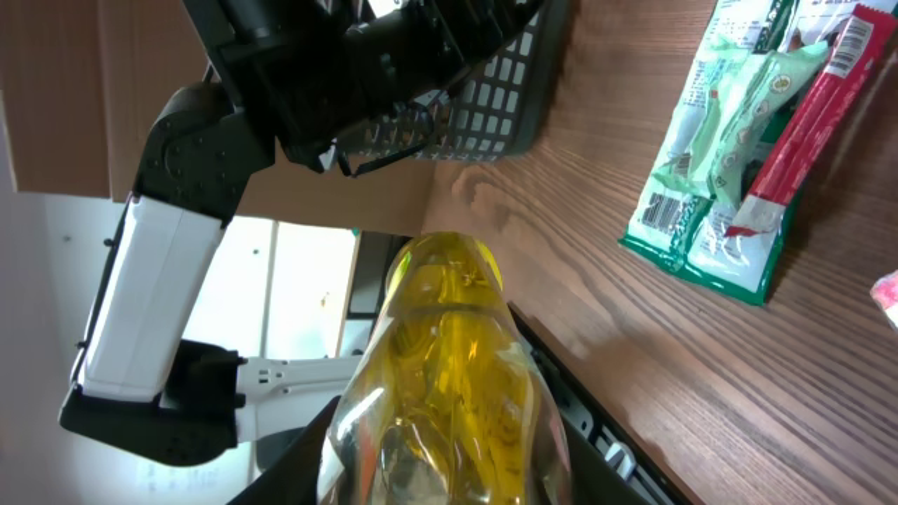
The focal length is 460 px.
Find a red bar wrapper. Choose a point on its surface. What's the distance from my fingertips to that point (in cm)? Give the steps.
Where the fingertips would meet: at (443, 418), depth: about 9.5 cm
Red bar wrapper: at (867, 30), depth: about 27.2 cm
Forward = object depth - fingertip depth = 27.2 - 9.5 = 17.7 cm
Right of the fingertips: about 25.5 cm
Down from the fingertips: about -16.8 cm
Total distance = sqrt(forward^2 + right^2 + down^2) = sqrt(17.7^2 + 25.5^2 + (-16.8)^2) = 35.3 cm
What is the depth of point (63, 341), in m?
2.40
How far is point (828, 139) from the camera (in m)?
0.31
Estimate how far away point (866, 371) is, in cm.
28.2
